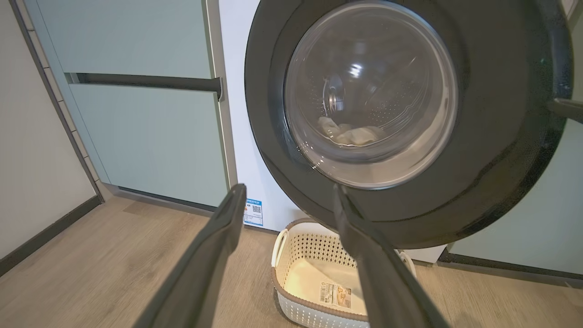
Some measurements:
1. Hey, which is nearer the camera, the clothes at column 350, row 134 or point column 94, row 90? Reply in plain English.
Between point column 94, row 90 and the clothes at column 350, row 134, the nearer to the camera turns out to be the clothes at column 350, row 134.
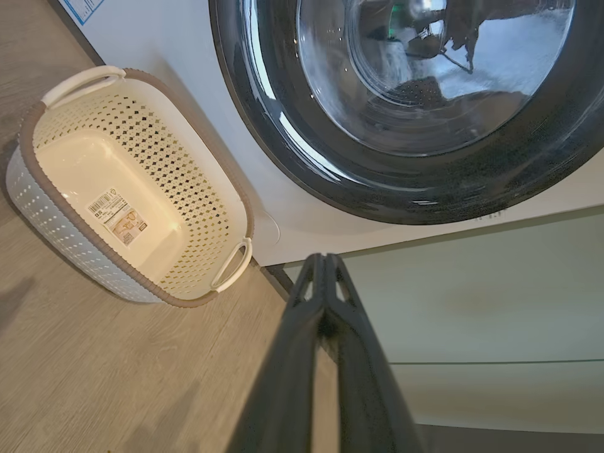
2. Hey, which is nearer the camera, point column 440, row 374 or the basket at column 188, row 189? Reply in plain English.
Between the basket at column 188, row 189 and point column 440, row 374, the nearer to the camera turns out to be the basket at column 188, row 189.
